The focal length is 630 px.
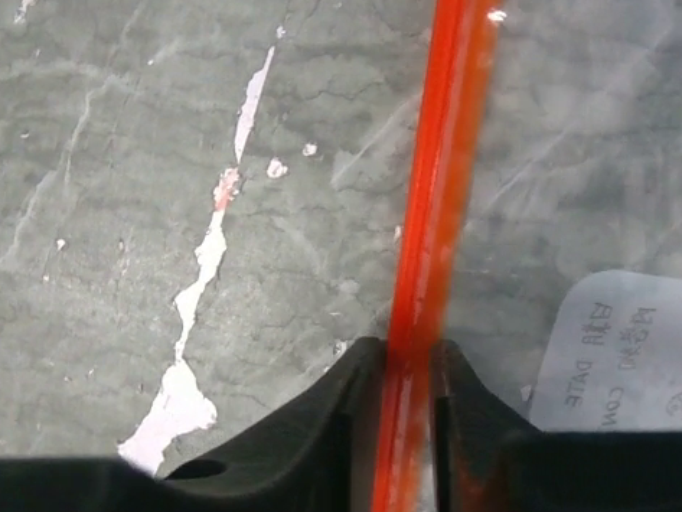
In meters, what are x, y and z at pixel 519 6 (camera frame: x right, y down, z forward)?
(0.038, -0.053, 0.130)

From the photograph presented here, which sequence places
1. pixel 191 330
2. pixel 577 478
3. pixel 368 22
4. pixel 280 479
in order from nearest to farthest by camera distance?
pixel 577 478
pixel 280 479
pixel 368 22
pixel 191 330

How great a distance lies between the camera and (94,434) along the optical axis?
164mm

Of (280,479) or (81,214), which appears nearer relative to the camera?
(280,479)

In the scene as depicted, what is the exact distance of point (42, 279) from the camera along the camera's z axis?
6.05 inches

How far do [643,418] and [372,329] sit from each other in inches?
2.93

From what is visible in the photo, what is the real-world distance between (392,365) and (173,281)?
55 mm

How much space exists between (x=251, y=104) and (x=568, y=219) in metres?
0.076

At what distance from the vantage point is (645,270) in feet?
0.465

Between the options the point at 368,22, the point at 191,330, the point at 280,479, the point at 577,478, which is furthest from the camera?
the point at 191,330

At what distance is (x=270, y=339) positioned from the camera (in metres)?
0.153

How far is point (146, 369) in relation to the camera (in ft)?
0.518

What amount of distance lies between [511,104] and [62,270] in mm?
109

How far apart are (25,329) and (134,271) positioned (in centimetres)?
3.1

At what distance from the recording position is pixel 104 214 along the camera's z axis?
0.149 m

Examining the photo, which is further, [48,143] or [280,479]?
[48,143]

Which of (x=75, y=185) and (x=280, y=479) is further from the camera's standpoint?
(x=75, y=185)

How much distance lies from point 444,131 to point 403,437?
0.076 meters

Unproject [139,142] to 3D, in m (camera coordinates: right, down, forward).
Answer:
(-0.043, -0.025, 0.144)

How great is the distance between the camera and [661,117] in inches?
5.22

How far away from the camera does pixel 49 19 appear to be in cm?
13.9

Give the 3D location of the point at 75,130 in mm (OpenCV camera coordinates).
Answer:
(-56, -27, 144)

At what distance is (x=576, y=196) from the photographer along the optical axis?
5.46 inches
